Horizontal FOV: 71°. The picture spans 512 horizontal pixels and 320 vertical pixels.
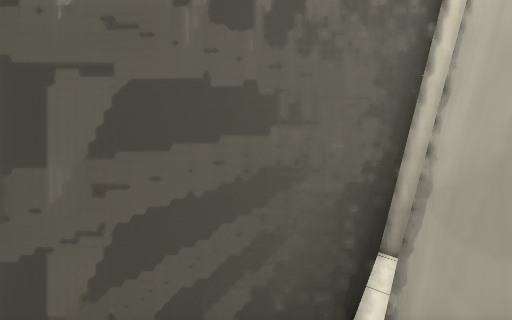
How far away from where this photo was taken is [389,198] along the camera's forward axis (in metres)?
1.28

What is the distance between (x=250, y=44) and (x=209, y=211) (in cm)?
5.9

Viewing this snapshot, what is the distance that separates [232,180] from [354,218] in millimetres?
398

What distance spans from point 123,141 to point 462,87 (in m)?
0.34

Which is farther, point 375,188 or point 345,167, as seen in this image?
point 375,188

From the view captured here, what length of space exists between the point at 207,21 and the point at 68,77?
4.5cm

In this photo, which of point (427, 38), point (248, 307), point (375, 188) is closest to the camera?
point (248, 307)

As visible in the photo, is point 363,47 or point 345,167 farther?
point 345,167

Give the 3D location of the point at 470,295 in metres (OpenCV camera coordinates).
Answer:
(0.056, 0.035, 0.093)

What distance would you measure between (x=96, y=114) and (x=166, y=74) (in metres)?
0.02

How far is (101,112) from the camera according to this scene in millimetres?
73

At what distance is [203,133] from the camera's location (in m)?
0.11

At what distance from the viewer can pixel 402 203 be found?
4.870ft

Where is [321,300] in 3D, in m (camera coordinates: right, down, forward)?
(0.074, 0.158, 0.402)

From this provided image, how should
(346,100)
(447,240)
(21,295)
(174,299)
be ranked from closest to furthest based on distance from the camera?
1. (21,295)
2. (174,299)
3. (447,240)
4. (346,100)

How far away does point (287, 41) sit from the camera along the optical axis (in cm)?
14.9

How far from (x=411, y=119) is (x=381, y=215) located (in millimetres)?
481

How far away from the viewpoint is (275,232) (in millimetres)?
195

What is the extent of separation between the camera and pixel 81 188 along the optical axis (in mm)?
73

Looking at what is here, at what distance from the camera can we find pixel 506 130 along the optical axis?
0.10 meters

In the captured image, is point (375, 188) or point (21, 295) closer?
point (21, 295)

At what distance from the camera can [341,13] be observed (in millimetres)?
209

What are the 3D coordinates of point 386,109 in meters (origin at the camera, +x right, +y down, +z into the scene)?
(0.194, -0.075, 0.532)
